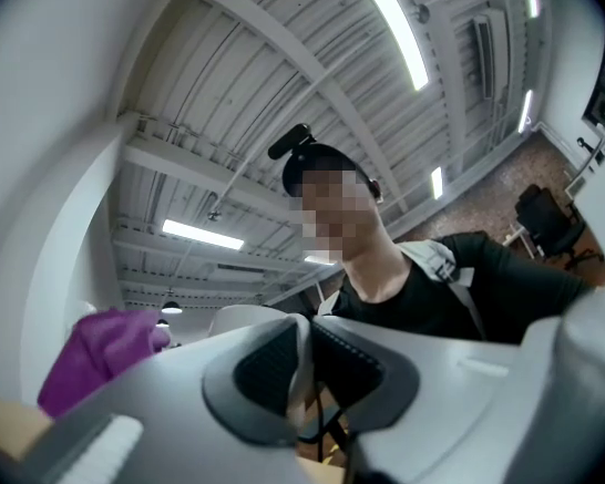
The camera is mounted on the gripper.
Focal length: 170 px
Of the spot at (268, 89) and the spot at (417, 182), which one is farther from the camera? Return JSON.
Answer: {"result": "spot at (417, 182)"}
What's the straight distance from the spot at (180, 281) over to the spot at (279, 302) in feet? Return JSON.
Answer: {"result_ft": 9.7}
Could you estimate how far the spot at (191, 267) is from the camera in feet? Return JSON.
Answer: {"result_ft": 11.0}
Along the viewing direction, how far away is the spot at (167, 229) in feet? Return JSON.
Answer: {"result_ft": 5.3}
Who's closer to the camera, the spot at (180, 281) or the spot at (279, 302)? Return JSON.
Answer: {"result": "spot at (180, 281)"}
